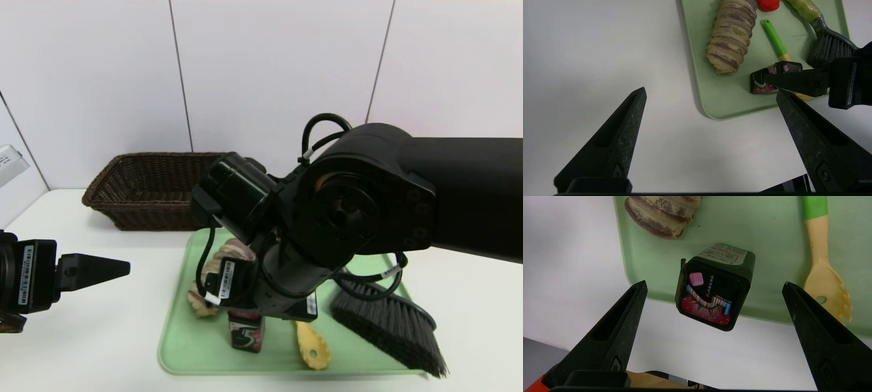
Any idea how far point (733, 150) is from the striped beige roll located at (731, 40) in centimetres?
about 18.2 cm
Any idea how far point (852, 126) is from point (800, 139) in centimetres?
about 41.9 cm
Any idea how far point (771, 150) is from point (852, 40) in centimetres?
about 34.9 cm
